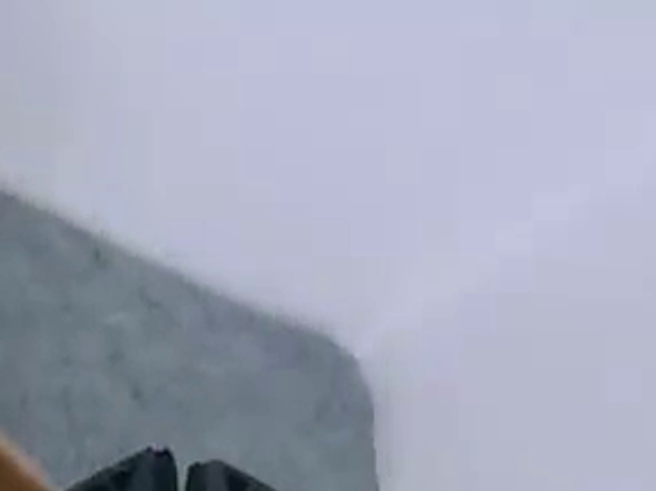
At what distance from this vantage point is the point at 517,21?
40.7 cm

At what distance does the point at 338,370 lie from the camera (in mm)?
545

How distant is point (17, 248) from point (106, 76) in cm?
8.3

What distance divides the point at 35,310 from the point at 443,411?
212 mm

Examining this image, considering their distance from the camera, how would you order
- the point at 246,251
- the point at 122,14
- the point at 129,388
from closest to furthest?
the point at 122,14 → the point at 129,388 → the point at 246,251

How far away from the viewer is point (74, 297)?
0.43 m

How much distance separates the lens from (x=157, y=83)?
401 mm

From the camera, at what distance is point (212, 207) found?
46.3 centimetres

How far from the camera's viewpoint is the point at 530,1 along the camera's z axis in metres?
0.40

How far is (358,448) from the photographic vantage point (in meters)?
0.53

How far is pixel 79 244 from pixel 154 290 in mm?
42

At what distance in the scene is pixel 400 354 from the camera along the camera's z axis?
544 millimetres

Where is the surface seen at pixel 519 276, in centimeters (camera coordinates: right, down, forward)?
(9.1, 1.5, 51.0)

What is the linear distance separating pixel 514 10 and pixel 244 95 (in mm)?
107

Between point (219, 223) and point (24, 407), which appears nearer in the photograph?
point (24, 407)

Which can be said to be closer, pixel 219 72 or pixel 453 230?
pixel 219 72

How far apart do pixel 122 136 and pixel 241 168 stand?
0.180 feet

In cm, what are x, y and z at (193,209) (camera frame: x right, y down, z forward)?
(-6.0, -1.6, 46.3)

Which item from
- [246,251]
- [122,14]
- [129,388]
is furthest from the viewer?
[246,251]

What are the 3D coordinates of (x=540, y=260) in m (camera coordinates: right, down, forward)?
(0.100, 0.007, 0.506)

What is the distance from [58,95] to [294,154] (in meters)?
0.10

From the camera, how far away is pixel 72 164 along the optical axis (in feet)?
1.40

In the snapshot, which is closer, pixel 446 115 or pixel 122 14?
pixel 122 14
